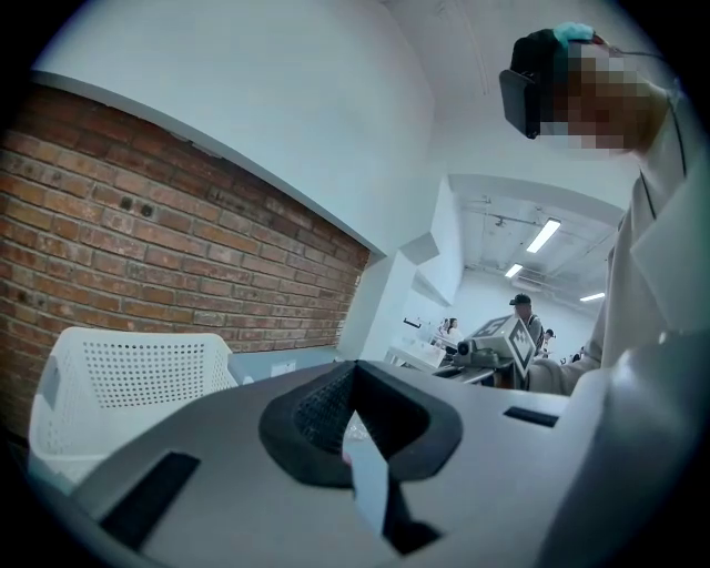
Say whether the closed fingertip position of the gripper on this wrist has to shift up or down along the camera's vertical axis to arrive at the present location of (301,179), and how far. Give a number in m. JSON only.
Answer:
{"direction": "up", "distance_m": 0.381}

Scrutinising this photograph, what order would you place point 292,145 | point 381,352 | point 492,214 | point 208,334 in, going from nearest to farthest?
point 208,334, point 292,145, point 381,352, point 492,214

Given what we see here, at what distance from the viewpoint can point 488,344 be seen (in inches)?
6.93

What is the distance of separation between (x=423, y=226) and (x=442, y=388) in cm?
98.8

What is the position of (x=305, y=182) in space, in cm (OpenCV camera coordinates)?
(-16.0, -32.4, 48.6)

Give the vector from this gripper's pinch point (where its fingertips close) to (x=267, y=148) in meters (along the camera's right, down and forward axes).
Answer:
(-0.250, -0.426, 0.251)

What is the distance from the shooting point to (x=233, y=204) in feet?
1.46

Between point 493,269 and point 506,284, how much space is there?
0.73 meters

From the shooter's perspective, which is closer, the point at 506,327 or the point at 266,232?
the point at 506,327

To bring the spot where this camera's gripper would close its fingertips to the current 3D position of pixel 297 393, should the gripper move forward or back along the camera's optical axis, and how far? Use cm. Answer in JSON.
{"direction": "back", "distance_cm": 4.8}

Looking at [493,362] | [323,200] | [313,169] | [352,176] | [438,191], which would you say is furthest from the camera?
[438,191]

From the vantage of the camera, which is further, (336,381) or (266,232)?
(266,232)

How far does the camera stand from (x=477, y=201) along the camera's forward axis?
2.21 meters

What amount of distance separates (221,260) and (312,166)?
0.43 m

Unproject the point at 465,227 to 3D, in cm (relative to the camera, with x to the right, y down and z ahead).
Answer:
(237.1, -116.2, 313.6)

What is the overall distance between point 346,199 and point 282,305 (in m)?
0.53

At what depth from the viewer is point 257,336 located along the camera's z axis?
2.084 ft

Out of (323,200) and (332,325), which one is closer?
(323,200)

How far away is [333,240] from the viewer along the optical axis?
0.82 metres

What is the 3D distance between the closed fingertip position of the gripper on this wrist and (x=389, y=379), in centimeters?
3.6

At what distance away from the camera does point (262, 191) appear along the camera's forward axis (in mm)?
503

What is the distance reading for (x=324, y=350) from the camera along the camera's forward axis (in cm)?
94.3

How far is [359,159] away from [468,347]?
76.2cm

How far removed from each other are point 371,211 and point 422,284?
57.22 inches

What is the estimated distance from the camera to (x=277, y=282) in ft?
2.14

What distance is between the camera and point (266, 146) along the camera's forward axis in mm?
357

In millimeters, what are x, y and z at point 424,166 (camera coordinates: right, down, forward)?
(495, -824, 1011)
